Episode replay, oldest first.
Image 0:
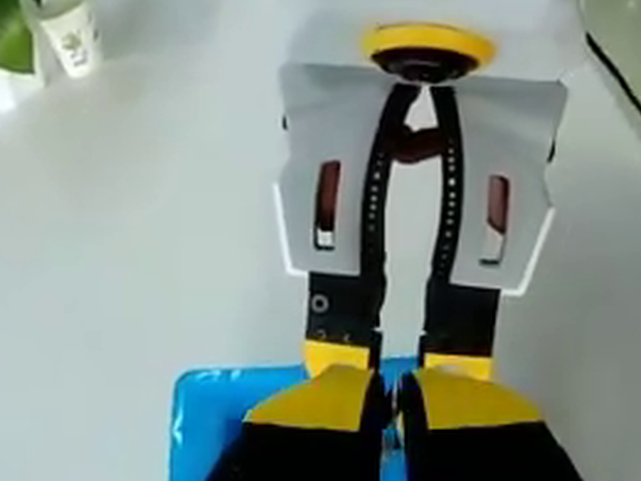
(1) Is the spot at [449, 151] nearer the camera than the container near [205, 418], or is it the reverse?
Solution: spot at [449, 151]
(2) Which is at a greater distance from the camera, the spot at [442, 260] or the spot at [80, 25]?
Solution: spot at [80, 25]
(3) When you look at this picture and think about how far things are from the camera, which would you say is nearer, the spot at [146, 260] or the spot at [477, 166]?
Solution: spot at [477, 166]
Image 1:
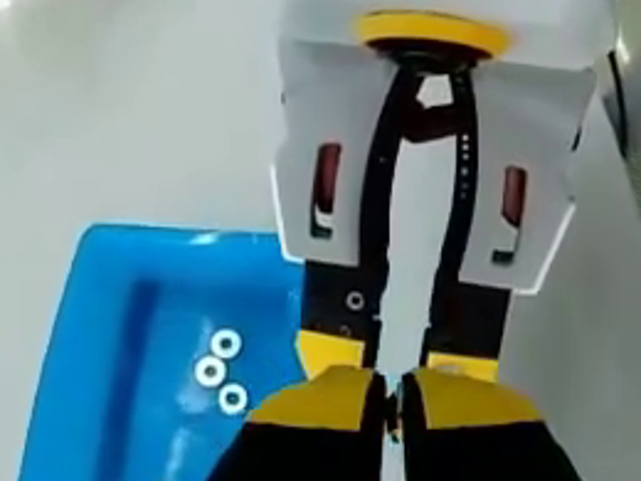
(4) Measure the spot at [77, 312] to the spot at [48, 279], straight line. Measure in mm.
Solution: 82
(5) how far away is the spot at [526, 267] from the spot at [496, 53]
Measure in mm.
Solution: 72
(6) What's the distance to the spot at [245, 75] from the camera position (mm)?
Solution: 376
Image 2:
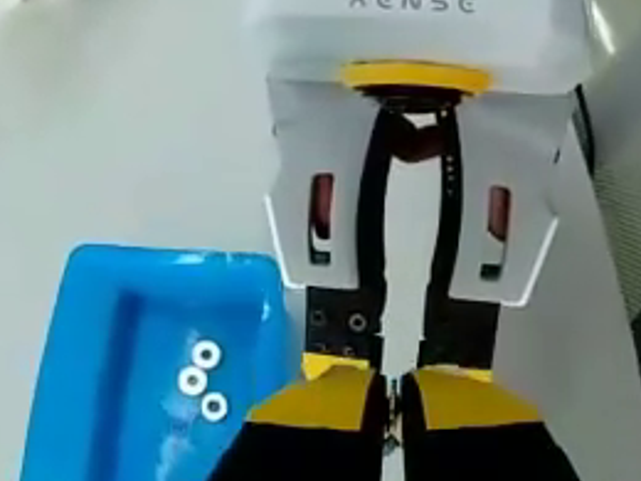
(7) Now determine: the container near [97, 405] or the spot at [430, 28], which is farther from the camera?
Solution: container near [97, 405]
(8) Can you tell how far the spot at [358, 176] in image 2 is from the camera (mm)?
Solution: 145
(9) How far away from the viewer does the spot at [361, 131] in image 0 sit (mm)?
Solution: 149
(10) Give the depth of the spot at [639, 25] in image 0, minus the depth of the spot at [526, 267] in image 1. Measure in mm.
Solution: 1480
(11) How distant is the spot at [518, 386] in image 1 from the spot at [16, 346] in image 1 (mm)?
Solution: 287
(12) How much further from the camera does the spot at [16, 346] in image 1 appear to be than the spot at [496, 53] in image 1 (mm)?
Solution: 202
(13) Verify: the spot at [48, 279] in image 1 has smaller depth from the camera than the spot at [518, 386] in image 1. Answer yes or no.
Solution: no
